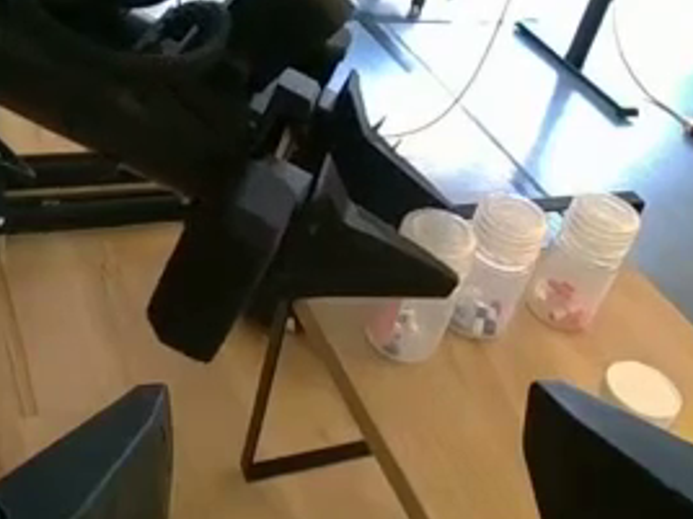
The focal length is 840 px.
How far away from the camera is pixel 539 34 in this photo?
3425 mm

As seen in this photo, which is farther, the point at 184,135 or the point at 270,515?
the point at 270,515

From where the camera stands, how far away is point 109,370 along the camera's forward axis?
20.28 inches

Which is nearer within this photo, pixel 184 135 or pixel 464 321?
pixel 184 135

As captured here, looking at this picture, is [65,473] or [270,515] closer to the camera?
[65,473]

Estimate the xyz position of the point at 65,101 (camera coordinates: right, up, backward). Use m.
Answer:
(-0.107, 0.060, -0.314)

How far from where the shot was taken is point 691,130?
10.055 ft

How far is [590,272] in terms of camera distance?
15.60 inches

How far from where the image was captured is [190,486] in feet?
1.520

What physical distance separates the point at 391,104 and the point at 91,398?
2.355 metres

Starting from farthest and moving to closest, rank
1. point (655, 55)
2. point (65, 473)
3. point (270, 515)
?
point (655, 55) → point (270, 515) → point (65, 473)

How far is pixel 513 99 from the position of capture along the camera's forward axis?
2967 mm

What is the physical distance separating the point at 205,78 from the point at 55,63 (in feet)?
0.184

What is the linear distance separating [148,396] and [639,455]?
5.5 centimetres

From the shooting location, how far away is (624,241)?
0.391 meters

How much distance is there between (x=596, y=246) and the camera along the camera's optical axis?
390mm

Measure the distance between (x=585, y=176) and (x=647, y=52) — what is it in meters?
1.185

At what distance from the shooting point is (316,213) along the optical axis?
11.27 inches

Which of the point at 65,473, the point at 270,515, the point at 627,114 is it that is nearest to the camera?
the point at 65,473

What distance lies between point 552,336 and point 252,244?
18.5 cm

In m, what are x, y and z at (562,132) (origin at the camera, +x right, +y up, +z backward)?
(0.710, 0.419, -2.850)

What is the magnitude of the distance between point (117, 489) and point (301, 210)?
21.4 centimetres

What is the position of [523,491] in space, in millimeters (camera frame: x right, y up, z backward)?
(68, -90, -328)
